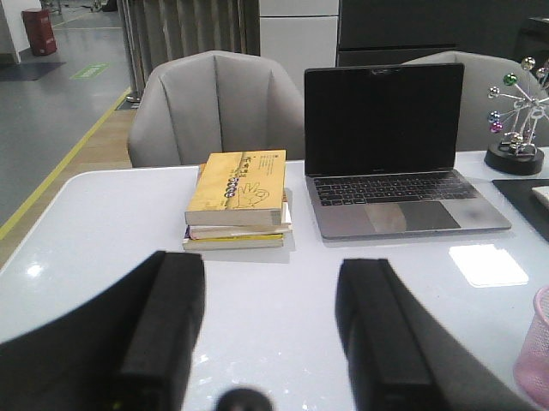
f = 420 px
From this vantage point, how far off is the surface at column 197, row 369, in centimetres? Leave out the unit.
46
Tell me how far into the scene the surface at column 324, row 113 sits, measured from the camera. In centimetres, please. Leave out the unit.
79
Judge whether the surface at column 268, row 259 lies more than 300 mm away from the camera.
yes
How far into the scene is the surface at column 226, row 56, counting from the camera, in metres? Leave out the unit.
1.15
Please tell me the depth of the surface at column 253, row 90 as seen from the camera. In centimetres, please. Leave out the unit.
114
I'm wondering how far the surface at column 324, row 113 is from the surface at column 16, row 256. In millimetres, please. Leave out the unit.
562
